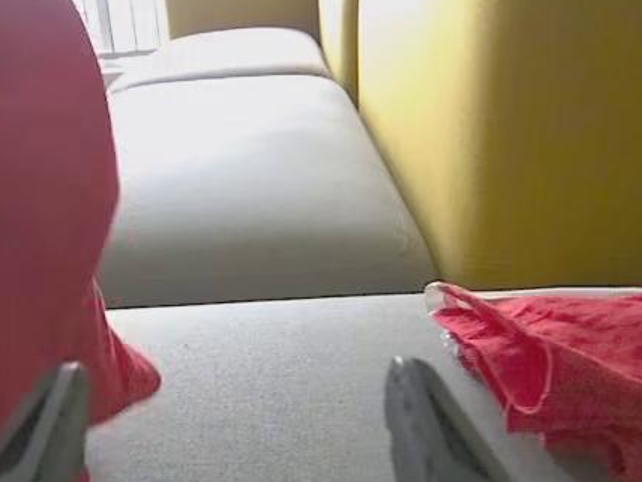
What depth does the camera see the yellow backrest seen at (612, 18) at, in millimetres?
610mm
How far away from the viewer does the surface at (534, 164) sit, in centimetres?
65.1cm
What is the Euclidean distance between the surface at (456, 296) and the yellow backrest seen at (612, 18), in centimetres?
32.9cm
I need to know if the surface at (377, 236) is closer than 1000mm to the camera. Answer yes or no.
Yes
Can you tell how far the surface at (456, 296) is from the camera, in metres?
0.391m
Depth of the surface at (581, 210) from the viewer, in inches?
25.7in
